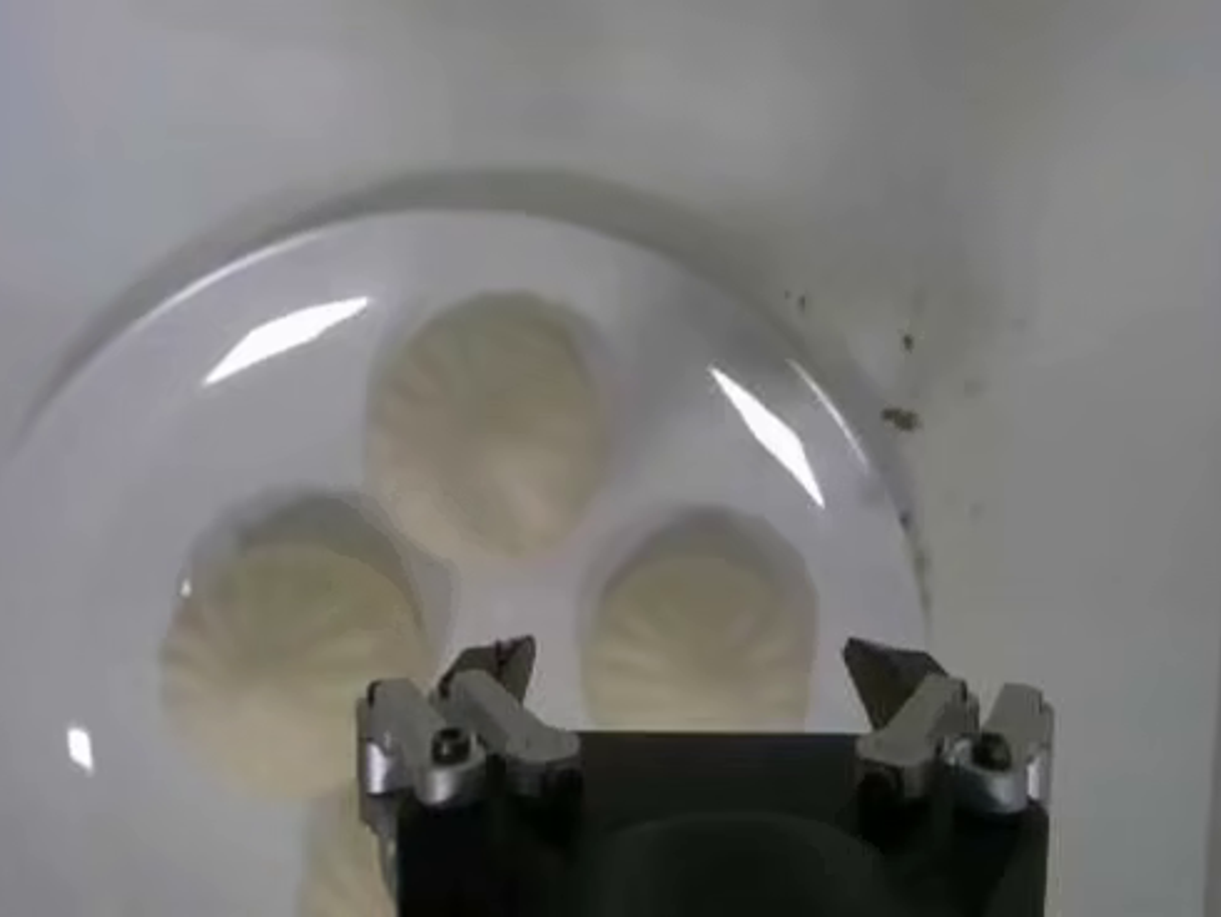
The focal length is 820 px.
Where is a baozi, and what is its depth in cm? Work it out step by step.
Location: (482, 452)
Edge pixels: (489, 295), (489, 556)
Size in the image = 556 - 295 = 261 px
Physical size: about 8.9 cm
Distance = focal length * physical size / size in the image = 820 * 8.9 / 261 = 28.0 cm
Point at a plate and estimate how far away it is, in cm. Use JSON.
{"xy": [148, 449], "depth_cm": 25.8}
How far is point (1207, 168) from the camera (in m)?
0.330
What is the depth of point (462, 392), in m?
0.276
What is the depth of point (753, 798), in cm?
14.4
